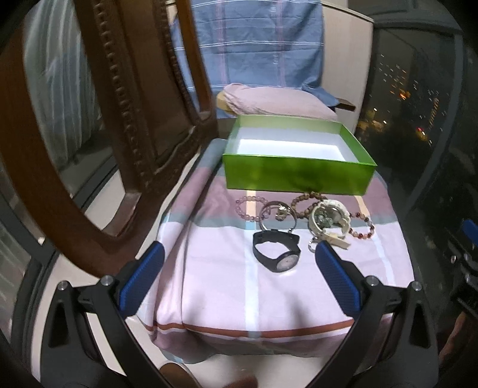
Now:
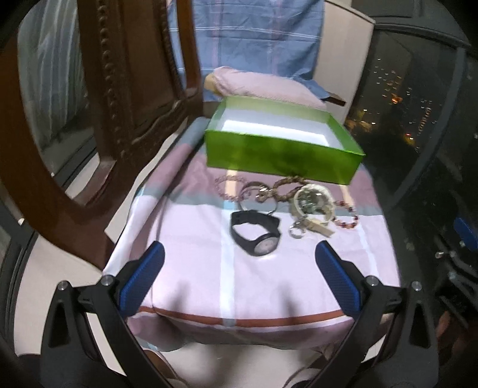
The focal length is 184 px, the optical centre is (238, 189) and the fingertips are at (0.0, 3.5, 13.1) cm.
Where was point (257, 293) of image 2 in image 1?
[279, 307]
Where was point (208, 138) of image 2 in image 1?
[226, 161]
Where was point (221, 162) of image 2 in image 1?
[240, 183]
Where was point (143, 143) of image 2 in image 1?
[165, 171]
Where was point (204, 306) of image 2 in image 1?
[230, 320]
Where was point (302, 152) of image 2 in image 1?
[317, 169]
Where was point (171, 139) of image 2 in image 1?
[190, 163]
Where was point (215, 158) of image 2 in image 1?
[234, 179]
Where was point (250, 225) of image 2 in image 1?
[271, 244]
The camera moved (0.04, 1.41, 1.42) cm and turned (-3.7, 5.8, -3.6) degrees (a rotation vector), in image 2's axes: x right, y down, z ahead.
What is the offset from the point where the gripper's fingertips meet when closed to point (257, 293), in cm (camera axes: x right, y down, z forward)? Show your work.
Match in image 1: (279, 307)
Lens distortion: too large to triangulate
Depth ≈ 17.4 cm
Right of the camera ≈ 2.0 cm
Down from the camera ≈ 11.3 cm
From the fingertips = (right, down, depth) − fingertips = (2.0, 11.3, 17.4) − (0.0, 3.5, 13.1) = (2.0, 7.8, 4.3) cm
Would the fingertips close on that exact spot? no
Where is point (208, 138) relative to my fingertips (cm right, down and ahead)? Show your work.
Match in image 1: (226, 161)
Lens distortion: too large to triangulate
Depth ≈ 27.6 cm
Right of the camera ≈ -4.8 cm
Down from the camera ≈ -8.0 cm
From the fingertips = (right, down, depth) − fingertips = (-4.8, -8.0, 27.6) − (0.0, 3.5, 13.1) = (-4.8, -11.5, 14.5) cm
Would the fingertips close on that exact spot? no
